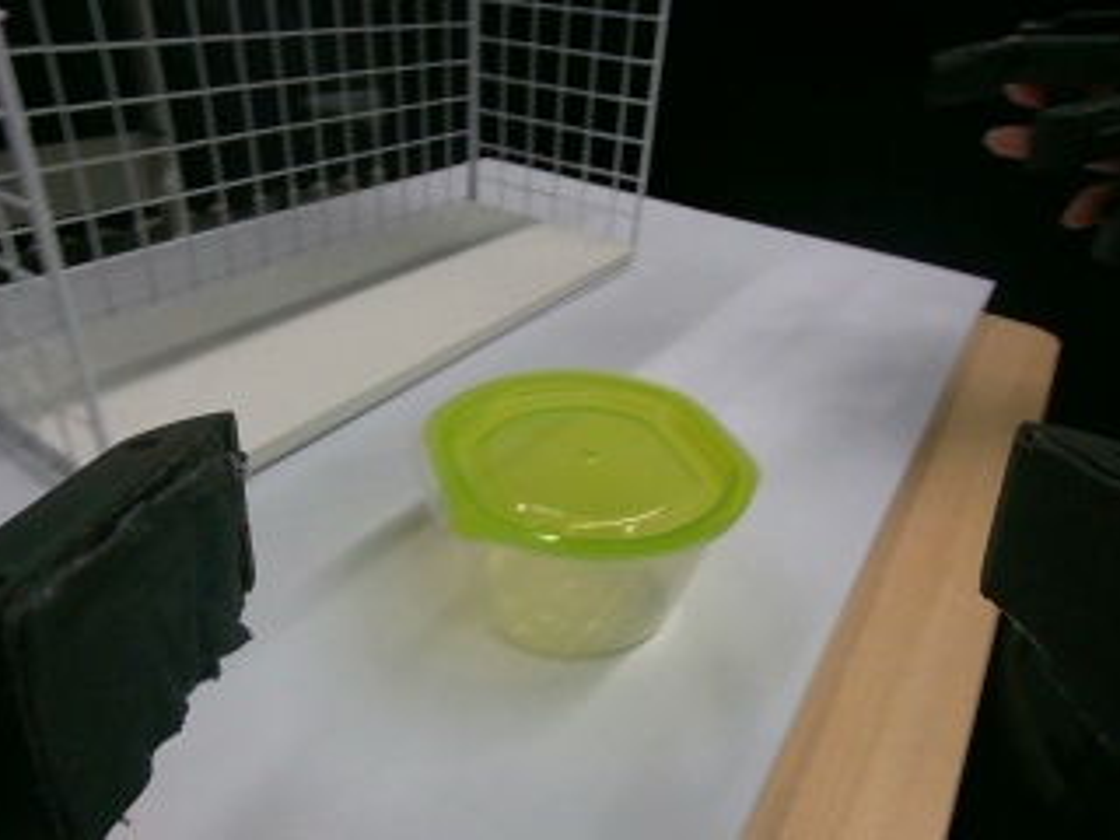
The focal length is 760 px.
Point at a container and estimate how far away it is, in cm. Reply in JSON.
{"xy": [589, 509], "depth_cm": 23.1}
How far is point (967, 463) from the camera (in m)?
0.409
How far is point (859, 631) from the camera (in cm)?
30.0
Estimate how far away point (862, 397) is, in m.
0.425
